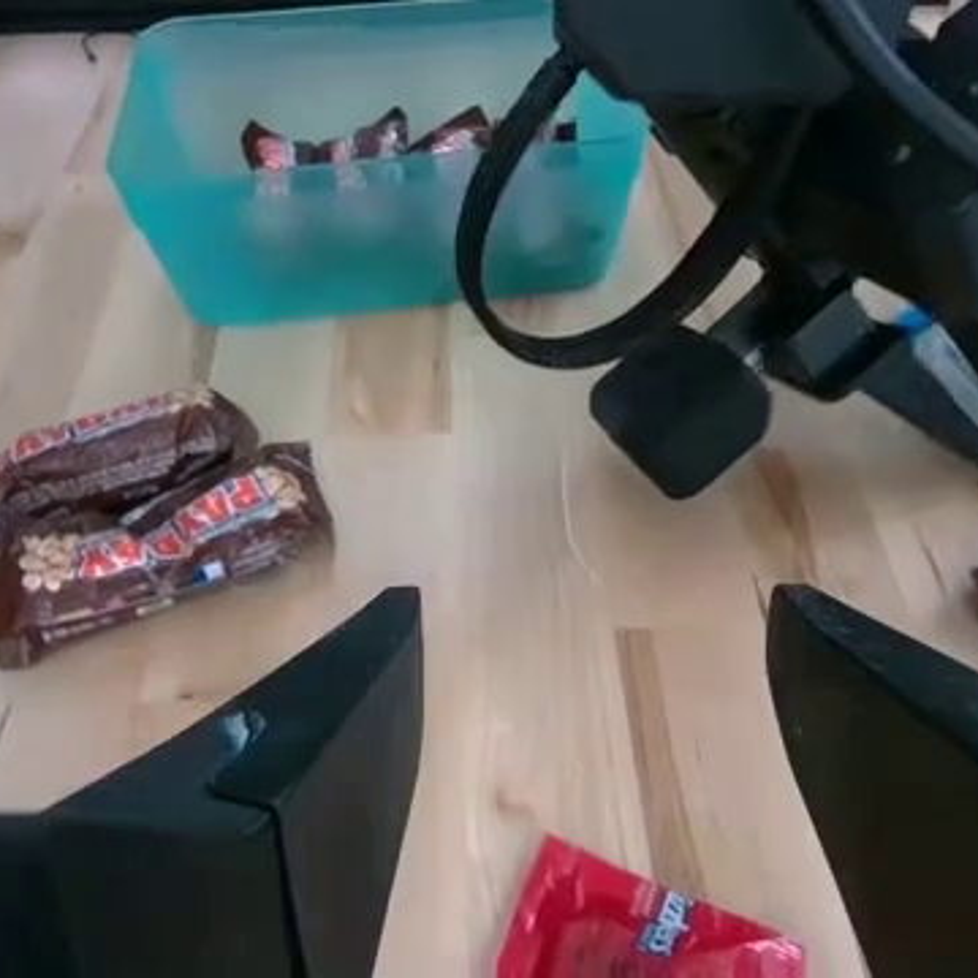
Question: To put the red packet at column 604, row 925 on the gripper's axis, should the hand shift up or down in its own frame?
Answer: Down

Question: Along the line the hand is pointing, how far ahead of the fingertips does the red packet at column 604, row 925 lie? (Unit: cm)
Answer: Approximately 5.6 cm

